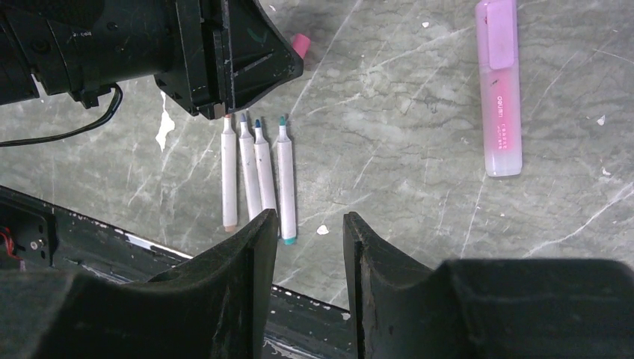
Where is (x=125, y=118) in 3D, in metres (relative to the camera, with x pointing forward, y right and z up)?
(0.315, -0.193, 0.058)

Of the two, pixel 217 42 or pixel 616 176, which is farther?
pixel 616 176

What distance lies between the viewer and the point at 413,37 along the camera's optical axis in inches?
9.11

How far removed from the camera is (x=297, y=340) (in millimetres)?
327

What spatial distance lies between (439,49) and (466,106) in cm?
4.5

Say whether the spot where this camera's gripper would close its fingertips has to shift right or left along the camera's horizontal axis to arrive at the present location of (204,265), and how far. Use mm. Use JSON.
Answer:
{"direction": "left", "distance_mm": 25}

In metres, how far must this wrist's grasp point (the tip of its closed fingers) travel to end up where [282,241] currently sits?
0.16

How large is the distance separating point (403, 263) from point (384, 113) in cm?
18.4

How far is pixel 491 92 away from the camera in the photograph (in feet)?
0.71

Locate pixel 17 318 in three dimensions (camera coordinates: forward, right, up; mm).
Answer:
(31, -30, -14)

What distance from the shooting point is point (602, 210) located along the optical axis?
22.8 cm

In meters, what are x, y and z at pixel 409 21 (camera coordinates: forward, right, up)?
(0.229, 0.062, 0.111)

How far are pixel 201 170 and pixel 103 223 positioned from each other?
0.15m

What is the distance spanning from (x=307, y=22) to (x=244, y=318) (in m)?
0.22

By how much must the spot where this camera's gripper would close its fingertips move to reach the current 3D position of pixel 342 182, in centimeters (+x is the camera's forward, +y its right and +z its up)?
(12.4, 2.2, 1.5)

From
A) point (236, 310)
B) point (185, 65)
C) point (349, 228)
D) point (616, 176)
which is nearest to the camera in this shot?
point (236, 310)

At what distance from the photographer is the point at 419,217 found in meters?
0.26

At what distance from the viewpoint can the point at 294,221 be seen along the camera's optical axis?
0.961ft

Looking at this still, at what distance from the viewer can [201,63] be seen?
163 millimetres

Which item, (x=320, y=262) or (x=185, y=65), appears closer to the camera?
(x=185, y=65)

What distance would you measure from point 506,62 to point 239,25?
167 millimetres

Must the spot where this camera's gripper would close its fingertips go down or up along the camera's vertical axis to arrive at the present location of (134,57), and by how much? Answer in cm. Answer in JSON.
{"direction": "up", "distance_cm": 7.4}

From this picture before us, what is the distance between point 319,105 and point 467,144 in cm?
11.7

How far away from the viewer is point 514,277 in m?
0.03

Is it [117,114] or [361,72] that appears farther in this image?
[117,114]

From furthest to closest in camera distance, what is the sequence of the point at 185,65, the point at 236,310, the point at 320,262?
the point at 320,262
the point at 185,65
the point at 236,310

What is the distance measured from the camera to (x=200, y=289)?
0.06 m
